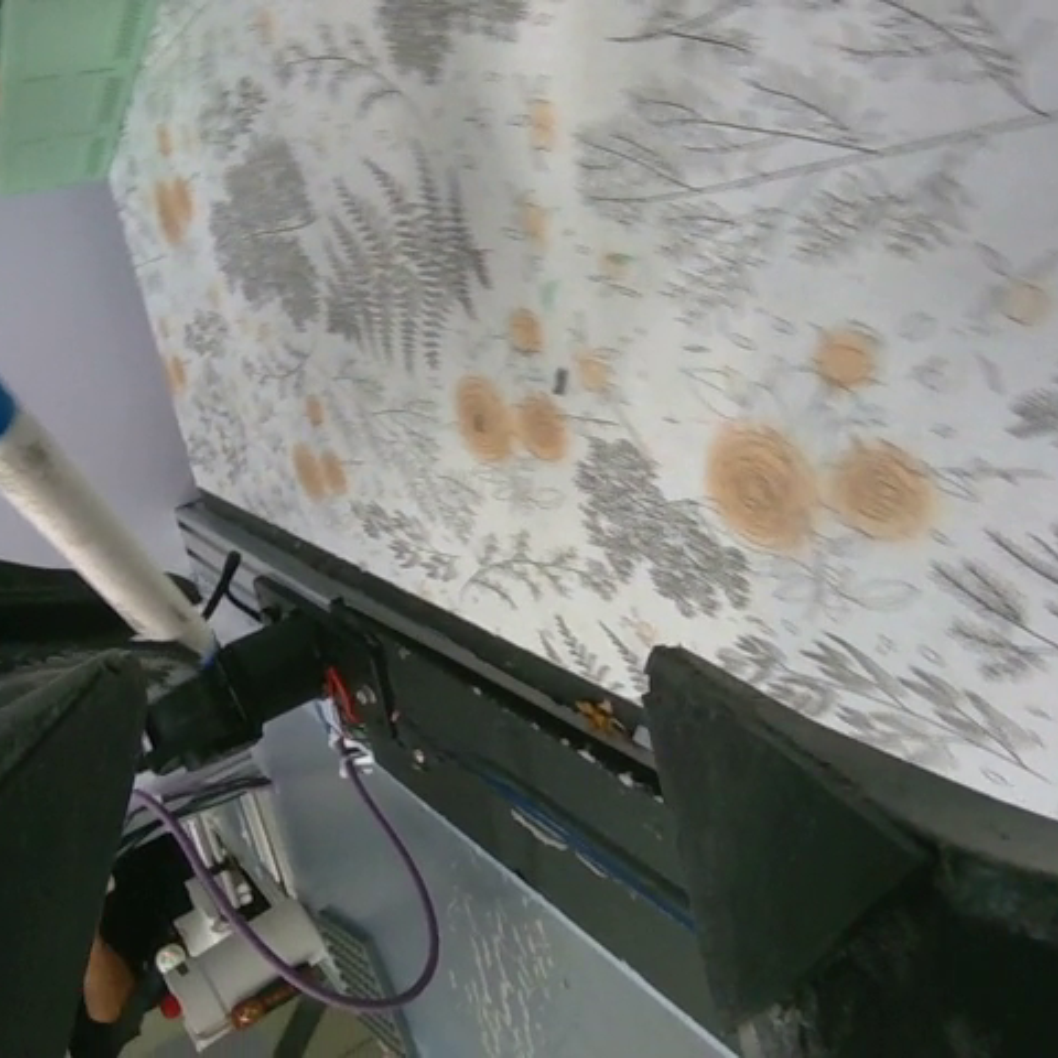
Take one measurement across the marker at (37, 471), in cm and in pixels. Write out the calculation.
Actual size ≈ 1.4 cm
Endpoints: (7, 499), (61, 451)
Size in the image = √((61 - 7)² + (499 - 451)²) = 72 px
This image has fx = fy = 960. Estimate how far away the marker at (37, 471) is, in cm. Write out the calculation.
Distance = focal length × actual size / size in the image = 960 × 1.4 / 72 = 18.7 cm
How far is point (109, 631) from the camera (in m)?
0.261
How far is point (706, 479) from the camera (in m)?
0.317
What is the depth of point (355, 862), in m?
0.842
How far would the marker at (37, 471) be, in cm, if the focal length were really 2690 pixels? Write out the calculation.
Distance = focal length × actual size / size in the image = 2690 × 1.4 / 72 = 52.3 cm
